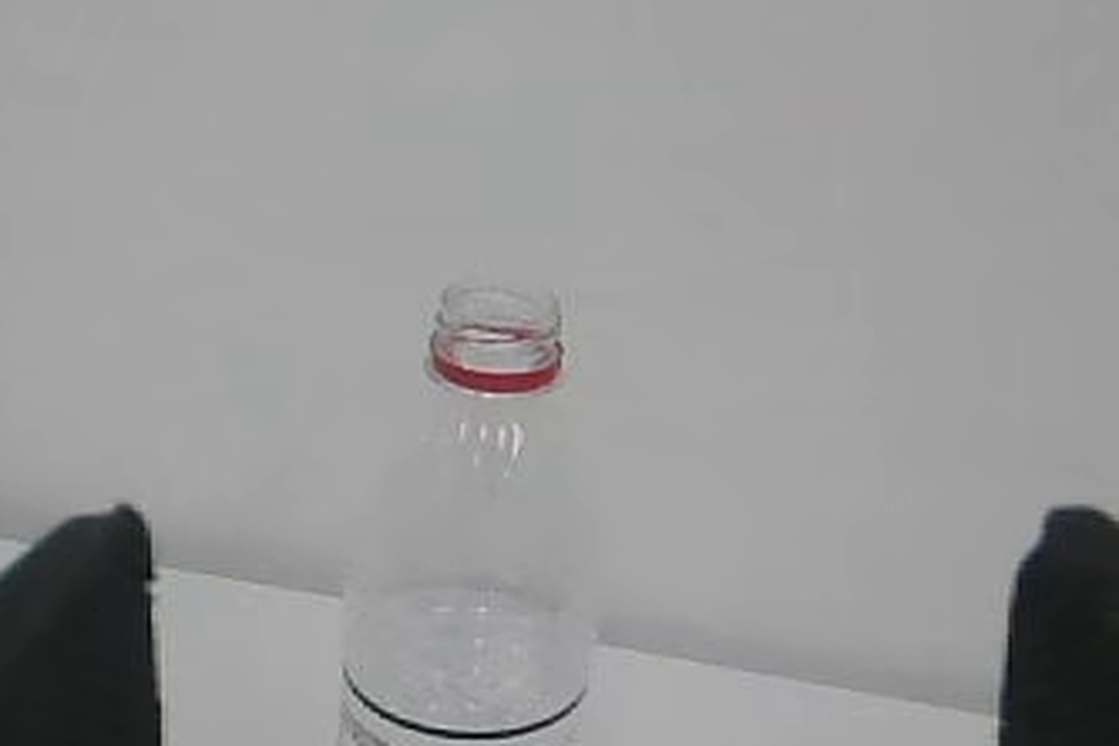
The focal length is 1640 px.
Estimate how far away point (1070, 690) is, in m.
0.106
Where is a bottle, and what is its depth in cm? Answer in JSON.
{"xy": [465, 609], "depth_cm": 39.4}
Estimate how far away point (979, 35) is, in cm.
55.1
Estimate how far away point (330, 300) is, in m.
0.626
